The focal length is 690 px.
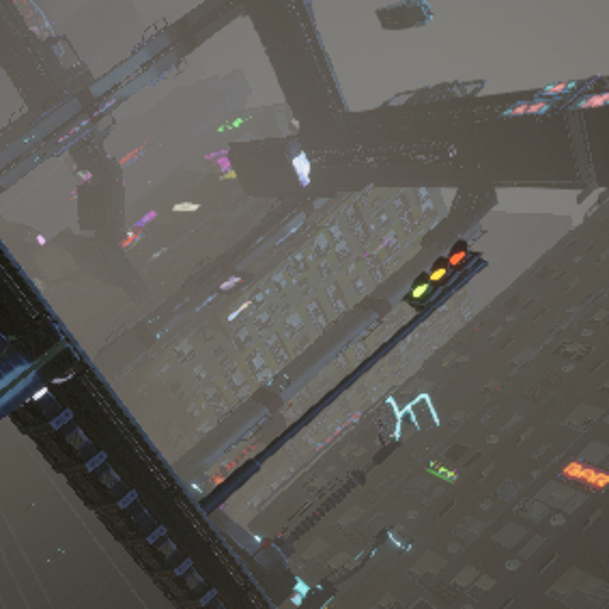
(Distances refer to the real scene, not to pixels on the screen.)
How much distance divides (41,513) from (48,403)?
2216cm

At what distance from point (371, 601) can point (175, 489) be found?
20.8 metres

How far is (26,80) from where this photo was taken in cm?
5959

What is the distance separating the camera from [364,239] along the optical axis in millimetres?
81706

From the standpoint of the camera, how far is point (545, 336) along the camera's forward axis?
46473 millimetres

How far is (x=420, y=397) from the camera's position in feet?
95.4

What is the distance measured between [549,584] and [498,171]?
2510 cm

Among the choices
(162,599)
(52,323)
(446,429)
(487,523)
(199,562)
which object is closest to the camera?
(52,323)

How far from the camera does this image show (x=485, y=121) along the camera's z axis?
4503 cm

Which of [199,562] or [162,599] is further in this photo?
[162,599]

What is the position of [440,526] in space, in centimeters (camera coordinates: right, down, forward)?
(699, 1186, 3639)

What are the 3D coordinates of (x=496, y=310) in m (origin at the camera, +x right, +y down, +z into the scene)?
(11.96, 1.00, 48.24)

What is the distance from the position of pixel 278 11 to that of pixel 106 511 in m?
44.5

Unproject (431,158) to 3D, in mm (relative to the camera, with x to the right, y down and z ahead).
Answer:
(7574, -8701, 48880)

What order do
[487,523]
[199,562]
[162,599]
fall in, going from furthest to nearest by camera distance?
1. [487,523]
2. [162,599]
3. [199,562]

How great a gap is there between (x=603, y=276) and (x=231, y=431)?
86.5ft

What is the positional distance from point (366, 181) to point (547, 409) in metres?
24.3

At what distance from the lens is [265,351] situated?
7567cm

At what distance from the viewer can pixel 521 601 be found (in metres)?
31.2

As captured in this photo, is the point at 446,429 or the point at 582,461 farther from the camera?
the point at 446,429

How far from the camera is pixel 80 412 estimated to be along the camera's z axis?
568 inches

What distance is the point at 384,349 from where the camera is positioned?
1899 cm
